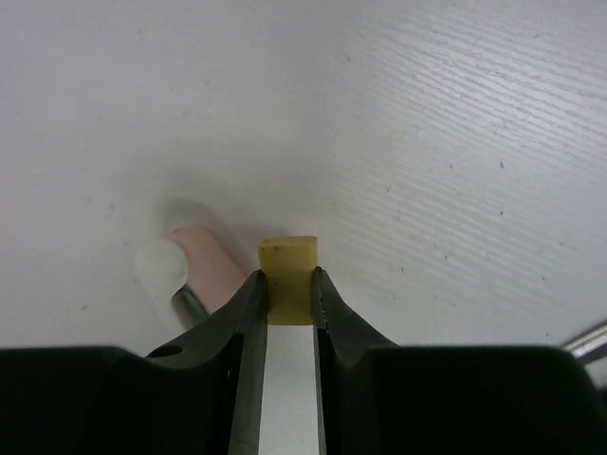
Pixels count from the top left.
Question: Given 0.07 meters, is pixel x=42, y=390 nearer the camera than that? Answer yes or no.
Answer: yes

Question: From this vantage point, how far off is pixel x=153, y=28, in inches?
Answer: 6.6 inches

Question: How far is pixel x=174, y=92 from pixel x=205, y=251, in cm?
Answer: 7.5 centimeters

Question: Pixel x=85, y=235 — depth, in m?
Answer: 0.195 meters

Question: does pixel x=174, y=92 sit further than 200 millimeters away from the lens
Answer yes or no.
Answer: no

